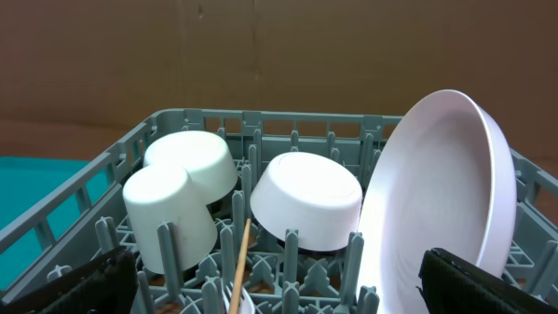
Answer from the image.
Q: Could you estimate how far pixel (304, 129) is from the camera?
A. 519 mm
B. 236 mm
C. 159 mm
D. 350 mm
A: A
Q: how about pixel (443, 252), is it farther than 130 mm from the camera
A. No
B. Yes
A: A
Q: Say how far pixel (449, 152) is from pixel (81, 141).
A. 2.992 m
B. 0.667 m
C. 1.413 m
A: B
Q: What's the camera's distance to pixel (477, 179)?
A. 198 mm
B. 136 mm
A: A
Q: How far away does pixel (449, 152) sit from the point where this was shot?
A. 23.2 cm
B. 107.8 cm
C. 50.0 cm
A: A
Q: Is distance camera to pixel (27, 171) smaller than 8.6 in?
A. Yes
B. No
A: B
